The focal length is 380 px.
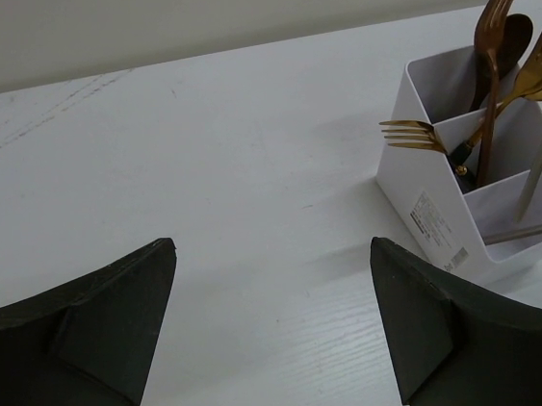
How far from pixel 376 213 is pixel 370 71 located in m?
0.21

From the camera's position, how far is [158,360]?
0.29 m

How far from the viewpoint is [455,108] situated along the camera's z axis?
0.32m

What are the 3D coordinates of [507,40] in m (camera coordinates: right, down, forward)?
(0.178, -0.122, 0.275)

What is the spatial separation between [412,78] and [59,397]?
0.956ft

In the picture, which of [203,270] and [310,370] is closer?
[310,370]

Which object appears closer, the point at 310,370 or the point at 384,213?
the point at 310,370

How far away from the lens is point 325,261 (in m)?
0.33

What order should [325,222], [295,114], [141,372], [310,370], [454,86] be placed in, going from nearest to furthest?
[141,372]
[310,370]
[454,86]
[325,222]
[295,114]

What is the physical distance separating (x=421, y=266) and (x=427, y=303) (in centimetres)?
1.9

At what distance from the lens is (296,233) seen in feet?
1.15

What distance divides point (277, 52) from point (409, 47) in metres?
0.18

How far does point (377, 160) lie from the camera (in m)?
0.40

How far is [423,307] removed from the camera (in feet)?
0.30

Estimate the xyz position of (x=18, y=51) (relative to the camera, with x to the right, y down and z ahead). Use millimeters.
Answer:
(-294, -177, 447)

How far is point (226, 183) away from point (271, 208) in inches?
2.17

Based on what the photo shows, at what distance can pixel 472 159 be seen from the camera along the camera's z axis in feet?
1.01

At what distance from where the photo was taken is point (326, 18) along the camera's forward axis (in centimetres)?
53.4

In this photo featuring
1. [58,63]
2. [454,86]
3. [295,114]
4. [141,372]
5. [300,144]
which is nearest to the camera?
[141,372]

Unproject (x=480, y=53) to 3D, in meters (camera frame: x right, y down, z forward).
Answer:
(0.147, -0.105, 0.257)

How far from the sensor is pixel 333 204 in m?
0.37

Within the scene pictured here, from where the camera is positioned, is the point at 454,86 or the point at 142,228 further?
the point at 142,228

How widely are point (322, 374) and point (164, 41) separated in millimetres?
434
